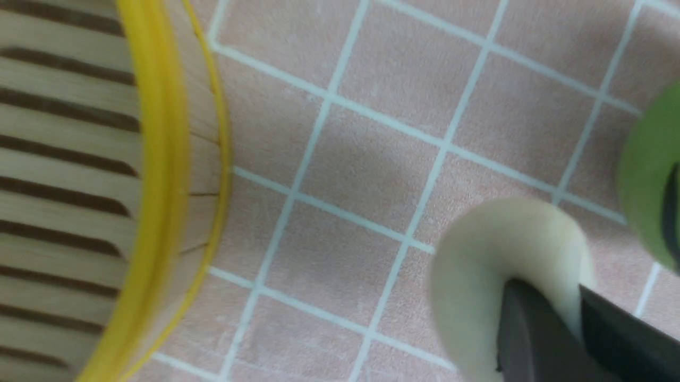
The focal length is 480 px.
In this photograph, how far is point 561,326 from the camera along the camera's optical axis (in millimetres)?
88

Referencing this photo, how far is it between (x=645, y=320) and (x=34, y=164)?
0.25 meters

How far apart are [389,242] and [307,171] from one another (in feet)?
0.15

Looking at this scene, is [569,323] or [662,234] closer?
[569,323]

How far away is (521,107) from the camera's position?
0.677ft

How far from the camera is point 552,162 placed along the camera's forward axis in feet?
0.68

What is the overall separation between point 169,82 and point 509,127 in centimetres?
14.0

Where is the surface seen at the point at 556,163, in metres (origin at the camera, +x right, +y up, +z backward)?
(0.089, 0.016, -0.207)

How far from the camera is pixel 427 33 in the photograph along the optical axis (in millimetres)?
204

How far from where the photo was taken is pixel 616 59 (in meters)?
0.20

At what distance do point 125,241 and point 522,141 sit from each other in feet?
0.54

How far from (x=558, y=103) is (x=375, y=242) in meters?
0.10

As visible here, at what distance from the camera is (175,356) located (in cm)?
20.7

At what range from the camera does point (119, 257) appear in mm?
177

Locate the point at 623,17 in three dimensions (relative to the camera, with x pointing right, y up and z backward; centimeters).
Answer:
(11.7, 7.8, -20.6)

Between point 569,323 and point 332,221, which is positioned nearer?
point 569,323

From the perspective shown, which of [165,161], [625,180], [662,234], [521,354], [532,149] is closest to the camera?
[521,354]

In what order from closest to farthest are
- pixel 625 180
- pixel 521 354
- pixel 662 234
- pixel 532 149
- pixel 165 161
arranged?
pixel 521 354 → pixel 165 161 → pixel 662 234 → pixel 625 180 → pixel 532 149

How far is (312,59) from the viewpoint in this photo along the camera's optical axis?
0.668 feet

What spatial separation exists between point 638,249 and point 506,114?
82 millimetres

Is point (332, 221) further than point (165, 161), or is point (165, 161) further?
point (332, 221)

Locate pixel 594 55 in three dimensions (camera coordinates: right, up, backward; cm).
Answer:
(10.4, 6.1, -20.5)

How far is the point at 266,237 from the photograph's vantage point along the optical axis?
0.676 ft
